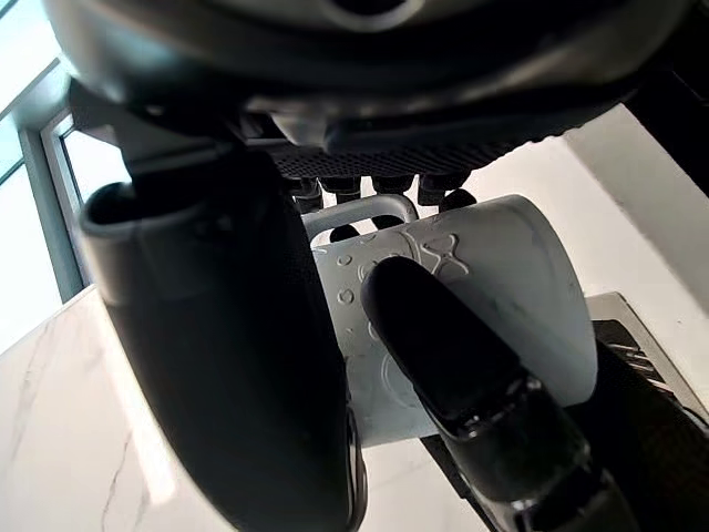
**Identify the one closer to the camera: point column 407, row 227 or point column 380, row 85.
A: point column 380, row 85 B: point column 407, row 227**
A

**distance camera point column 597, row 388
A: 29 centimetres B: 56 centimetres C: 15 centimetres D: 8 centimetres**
D

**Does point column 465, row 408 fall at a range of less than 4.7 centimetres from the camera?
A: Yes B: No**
B

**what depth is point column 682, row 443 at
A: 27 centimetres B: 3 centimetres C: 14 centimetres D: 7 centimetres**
D

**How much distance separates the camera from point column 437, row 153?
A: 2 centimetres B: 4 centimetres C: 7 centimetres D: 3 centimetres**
C

